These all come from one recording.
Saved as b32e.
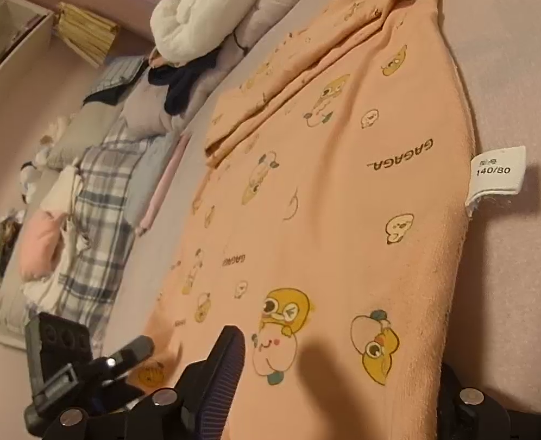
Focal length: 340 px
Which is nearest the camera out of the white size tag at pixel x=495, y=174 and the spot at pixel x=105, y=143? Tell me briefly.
The white size tag at pixel x=495, y=174, I think.

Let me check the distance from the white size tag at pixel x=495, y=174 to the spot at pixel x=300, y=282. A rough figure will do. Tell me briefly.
Close to 103 mm.

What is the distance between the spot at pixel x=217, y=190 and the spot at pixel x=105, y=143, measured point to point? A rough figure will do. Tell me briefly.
1037 mm

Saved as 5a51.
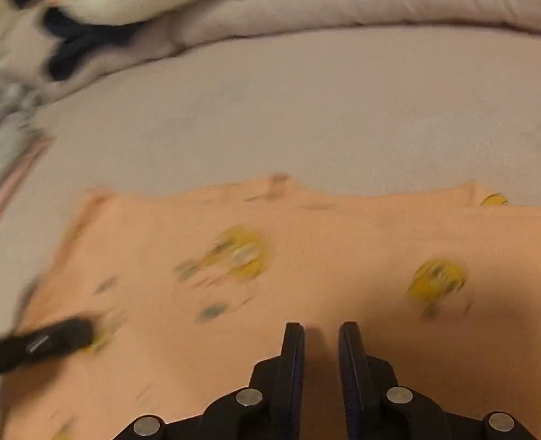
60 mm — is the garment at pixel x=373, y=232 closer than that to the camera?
No

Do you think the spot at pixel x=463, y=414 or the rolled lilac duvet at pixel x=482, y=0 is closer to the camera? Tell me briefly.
The spot at pixel x=463, y=414, I think.

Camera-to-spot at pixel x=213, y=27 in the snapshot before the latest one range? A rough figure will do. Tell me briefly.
Roughly 642 mm.

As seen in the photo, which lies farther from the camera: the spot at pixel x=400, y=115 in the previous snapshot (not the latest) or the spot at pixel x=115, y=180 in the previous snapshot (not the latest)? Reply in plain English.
The spot at pixel x=115, y=180 in the previous snapshot (not the latest).

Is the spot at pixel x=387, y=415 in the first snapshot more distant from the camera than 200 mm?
No

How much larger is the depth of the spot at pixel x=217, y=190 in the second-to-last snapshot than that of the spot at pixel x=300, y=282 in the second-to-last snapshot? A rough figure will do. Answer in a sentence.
The spot at pixel x=217, y=190 in the second-to-last snapshot is farther by 200 mm.

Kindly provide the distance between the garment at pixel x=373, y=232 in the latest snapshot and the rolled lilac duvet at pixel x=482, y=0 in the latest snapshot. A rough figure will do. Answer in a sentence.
I get 246 mm.

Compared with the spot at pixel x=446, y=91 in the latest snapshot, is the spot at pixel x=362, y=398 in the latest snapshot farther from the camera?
No

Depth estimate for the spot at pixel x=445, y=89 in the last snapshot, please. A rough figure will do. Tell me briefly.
Around 197 mm.

